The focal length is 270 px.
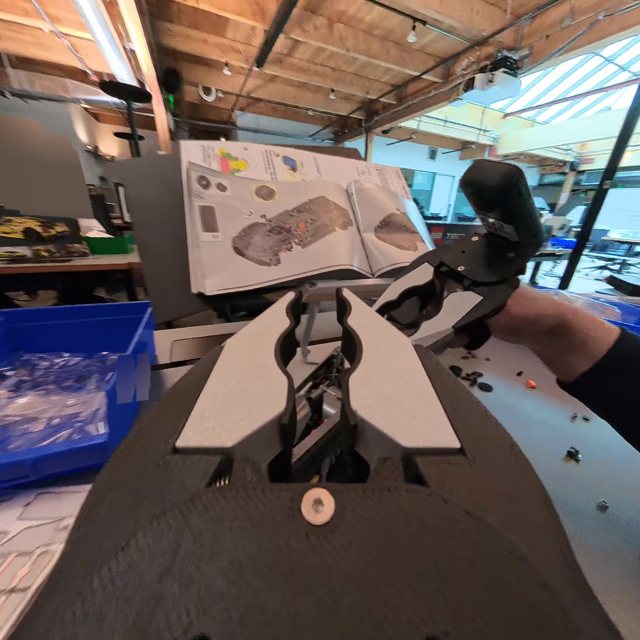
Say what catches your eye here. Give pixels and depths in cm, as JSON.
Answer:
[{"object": "open instruction book", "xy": [277, 225], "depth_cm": 39.9}, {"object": "car", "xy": [318, 408], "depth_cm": 24.7}]

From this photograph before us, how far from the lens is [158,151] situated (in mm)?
4937

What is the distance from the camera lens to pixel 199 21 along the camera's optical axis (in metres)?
3.92

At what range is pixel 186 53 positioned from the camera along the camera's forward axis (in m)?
4.78

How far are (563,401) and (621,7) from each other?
5.07 meters

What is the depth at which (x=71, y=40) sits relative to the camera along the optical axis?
397.1 centimetres

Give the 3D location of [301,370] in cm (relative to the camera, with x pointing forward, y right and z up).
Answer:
(48.6, -3.3, -9.2)

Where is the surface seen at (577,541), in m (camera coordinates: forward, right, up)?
(0.252, 0.242, -0.208)

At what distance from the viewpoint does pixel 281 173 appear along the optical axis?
18.21 inches

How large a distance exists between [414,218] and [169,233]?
40.3cm

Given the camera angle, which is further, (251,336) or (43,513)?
(43,513)

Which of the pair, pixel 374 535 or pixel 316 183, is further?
pixel 316 183

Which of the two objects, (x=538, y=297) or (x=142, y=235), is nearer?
(x=538, y=297)

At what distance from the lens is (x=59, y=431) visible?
32.6 centimetres

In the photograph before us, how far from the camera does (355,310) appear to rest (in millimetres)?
114

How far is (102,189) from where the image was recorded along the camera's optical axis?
440.7 cm

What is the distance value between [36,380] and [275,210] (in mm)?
430

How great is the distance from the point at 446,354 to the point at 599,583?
1.265 feet
